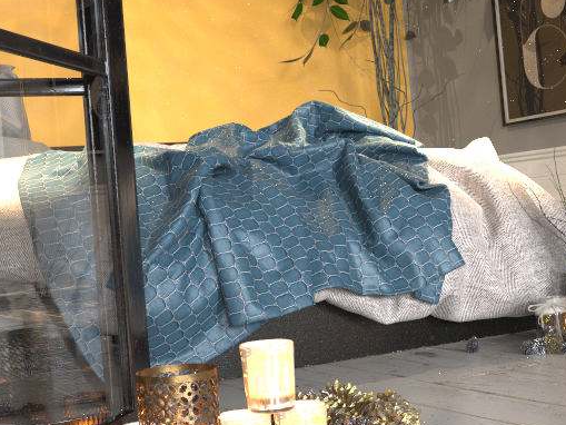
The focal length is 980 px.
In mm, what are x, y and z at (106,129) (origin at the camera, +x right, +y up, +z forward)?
(-301, 141, 1659)

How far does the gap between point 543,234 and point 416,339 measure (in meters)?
0.45

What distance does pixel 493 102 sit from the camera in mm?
4817

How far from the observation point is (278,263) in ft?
7.57

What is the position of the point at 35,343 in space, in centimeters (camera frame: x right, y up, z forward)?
(-35, -18, 138)

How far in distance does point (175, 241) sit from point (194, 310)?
0.52 ft

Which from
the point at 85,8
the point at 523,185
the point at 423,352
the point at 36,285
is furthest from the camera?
the point at 523,185

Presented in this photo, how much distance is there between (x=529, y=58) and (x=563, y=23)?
0.25 m

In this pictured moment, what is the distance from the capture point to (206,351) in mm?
2262

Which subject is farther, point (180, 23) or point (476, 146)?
point (180, 23)

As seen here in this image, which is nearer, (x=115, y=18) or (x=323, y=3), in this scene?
(x=115, y=18)

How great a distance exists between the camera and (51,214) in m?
1.45

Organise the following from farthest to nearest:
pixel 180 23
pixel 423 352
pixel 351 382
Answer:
pixel 180 23
pixel 423 352
pixel 351 382

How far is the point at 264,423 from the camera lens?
1.42 m

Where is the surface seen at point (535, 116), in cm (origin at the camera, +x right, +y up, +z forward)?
(115, 44, 455)

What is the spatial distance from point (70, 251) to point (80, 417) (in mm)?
252

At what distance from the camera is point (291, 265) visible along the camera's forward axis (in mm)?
2306

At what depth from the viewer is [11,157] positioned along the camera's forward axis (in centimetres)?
135

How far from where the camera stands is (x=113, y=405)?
5.28ft

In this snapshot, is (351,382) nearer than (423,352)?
Yes

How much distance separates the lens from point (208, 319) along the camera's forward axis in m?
2.25

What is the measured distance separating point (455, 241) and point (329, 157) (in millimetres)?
401

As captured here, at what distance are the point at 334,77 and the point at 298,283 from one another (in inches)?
117
